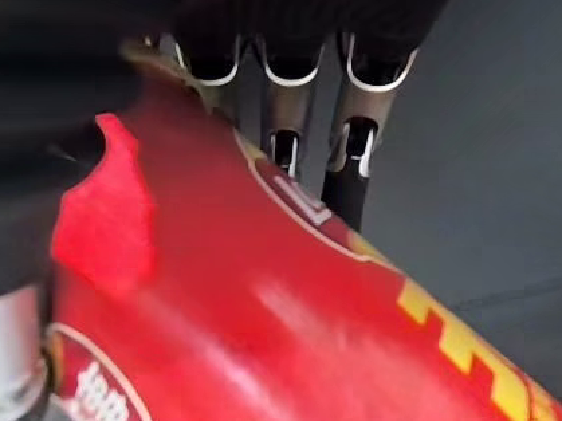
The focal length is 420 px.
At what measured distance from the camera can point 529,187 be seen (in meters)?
0.323

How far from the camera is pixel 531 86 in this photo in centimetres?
31.4

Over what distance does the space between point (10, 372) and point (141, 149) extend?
0.047 meters

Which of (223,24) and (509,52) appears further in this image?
(509,52)

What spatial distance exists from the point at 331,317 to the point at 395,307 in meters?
0.014

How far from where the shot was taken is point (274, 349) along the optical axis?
0.071 m

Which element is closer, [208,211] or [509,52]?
[208,211]

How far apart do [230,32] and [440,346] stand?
7.2cm

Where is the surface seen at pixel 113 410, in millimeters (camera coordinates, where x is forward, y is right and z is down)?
(71, -30, 36)

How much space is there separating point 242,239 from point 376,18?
46 millimetres

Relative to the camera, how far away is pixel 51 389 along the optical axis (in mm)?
77

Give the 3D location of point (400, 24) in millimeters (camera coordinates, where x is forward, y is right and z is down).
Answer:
(81, 21, -33)

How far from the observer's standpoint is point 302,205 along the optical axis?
9.2 cm

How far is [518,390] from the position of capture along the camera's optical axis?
3.29 inches

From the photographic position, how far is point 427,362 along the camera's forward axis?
0.253 feet

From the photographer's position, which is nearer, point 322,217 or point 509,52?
point 322,217

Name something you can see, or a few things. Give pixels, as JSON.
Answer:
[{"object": "dark shelf board", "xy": [535, 145]}, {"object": "red can", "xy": [307, 361]}]

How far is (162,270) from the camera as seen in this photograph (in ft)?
0.245
